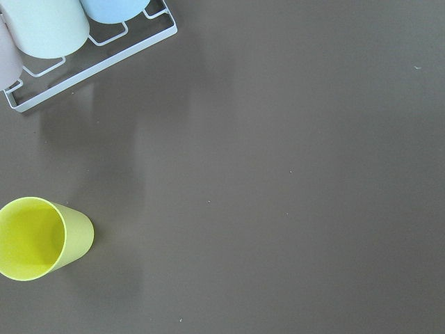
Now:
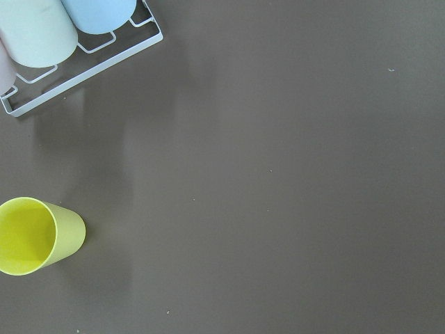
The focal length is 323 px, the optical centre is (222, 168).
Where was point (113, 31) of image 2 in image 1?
[125, 22]
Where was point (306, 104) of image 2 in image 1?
[328, 102]
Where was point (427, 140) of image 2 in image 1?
out of view
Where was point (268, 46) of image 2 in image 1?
[288, 40]
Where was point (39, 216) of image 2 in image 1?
[46, 217]
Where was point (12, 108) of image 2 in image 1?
[16, 102]
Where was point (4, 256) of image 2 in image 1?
[8, 260]
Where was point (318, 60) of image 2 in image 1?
[341, 56]
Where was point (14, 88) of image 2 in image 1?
[19, 82]
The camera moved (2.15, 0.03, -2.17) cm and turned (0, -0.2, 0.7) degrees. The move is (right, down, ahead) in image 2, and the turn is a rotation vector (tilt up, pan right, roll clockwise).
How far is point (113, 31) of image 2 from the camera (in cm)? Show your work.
Same point in image 1: (125, 22)
Lens distortion: small
Without the rotation = (125, 22) rotated by (0, 0.2, -0.7) degrees = (124, 23)
Shift in x = 124 − 113 = 11 px
Pixels from centre = 124 − 222 = -98 px
Depth = (focal length × move right − pixels from centre × move ahead) ÷ shift = (323 × 2.15 − (-98) × (-2.17)) ÷ 11 = (694.45 − 212.66) ÷ 11 = 481.79 ÷ 11 = 43.8 cm
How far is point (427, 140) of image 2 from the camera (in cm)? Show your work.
Same point in image 1: out of view, so can't triangulate
Depth by eye ≈ 39.4 cm
